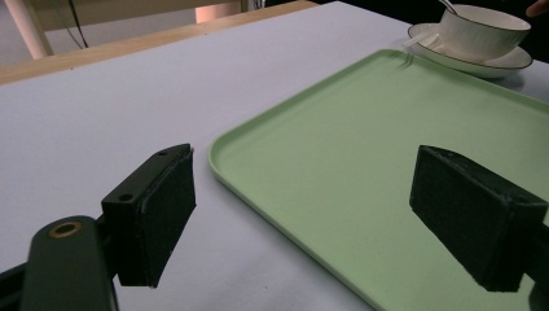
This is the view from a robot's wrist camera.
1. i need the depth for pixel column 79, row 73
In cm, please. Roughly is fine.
33 cm
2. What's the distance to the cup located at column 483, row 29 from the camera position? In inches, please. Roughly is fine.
15 in
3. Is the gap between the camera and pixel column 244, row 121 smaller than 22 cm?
no
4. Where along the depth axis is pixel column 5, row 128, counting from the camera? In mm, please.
254 mm
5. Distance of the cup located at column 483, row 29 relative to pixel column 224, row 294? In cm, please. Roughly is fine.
47 cm
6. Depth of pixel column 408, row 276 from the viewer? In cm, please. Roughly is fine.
18 cm
